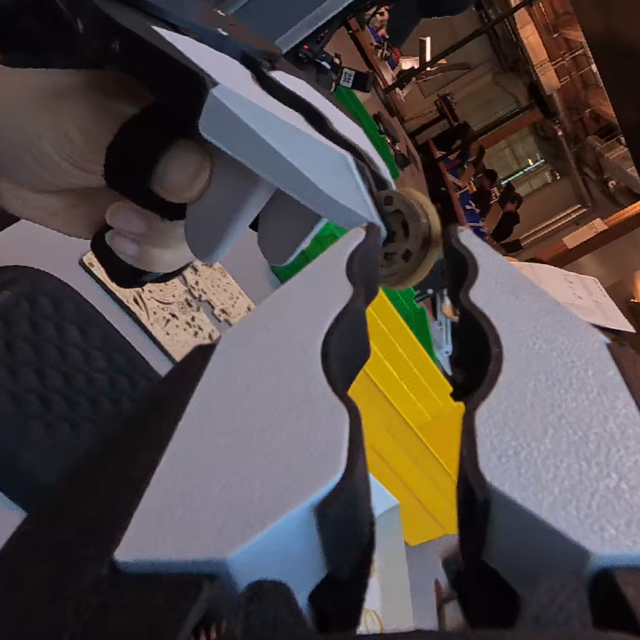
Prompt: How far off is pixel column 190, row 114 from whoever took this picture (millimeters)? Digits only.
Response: 170

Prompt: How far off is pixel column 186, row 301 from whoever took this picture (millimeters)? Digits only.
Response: 538

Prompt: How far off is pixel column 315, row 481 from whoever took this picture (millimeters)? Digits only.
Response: 75

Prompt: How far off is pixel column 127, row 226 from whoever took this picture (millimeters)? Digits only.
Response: 231

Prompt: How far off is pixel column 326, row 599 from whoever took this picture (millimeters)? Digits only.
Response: 422

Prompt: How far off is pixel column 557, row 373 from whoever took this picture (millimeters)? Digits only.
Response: 84

